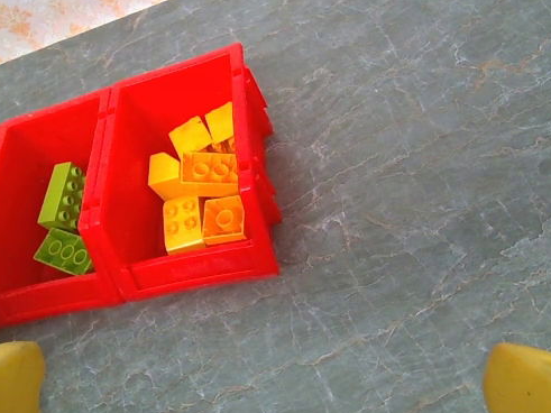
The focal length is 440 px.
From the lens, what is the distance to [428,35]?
39.5 cm

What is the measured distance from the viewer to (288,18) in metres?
0.47

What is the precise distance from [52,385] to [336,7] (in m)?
0.44

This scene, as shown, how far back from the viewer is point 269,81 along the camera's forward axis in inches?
16.89

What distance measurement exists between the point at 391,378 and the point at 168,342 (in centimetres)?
16.2

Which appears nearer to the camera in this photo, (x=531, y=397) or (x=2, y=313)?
(x=531, y=397)

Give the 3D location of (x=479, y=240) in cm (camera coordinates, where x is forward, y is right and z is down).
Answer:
(29.5, 13.6, 2.3)

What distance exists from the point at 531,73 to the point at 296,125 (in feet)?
0.62

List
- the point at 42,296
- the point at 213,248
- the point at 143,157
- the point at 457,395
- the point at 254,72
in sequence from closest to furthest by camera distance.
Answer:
the point at 457,395, the point at 213,248, the point at 42,296, the point at 143,157, the point at 254,72

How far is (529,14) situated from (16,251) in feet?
1.61

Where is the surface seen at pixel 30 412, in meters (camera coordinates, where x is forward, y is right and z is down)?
(0.089, -0.050, 0.042)

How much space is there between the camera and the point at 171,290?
0.32 meters

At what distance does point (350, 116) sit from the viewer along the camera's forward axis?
0.38 m

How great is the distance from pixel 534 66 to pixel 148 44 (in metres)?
0.41

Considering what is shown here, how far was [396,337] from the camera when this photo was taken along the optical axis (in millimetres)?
283

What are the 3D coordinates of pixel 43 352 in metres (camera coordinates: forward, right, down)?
(0.360, -0.194, 0.122)

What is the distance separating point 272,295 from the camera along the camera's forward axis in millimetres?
322

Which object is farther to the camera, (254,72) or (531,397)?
(254,72)

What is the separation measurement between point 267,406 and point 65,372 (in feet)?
0.57

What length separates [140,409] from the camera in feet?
1.02

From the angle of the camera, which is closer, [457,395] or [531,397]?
[531,397]

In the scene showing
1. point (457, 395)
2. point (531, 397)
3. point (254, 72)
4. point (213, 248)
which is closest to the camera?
point (531, 397)

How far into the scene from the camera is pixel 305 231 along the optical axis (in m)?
0.34
